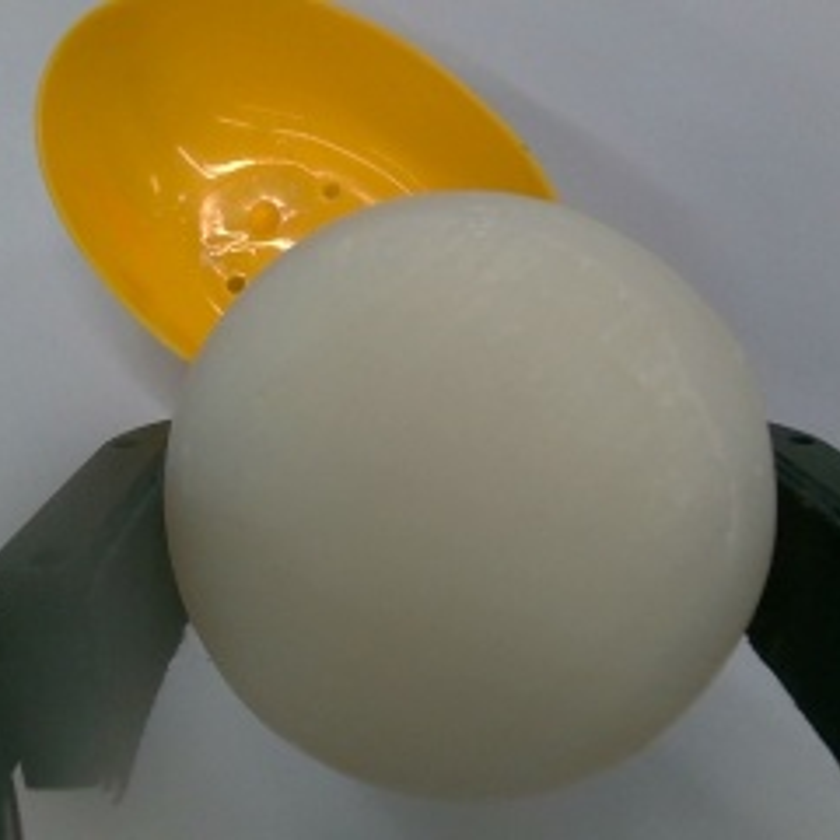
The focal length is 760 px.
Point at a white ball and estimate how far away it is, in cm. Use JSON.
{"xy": [474, 481], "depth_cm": 7.0}
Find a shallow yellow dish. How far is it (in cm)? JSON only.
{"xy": [246, 113], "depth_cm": 18.6}
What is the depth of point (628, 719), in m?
0.072
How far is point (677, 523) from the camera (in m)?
0.070
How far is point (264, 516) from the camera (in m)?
0.073
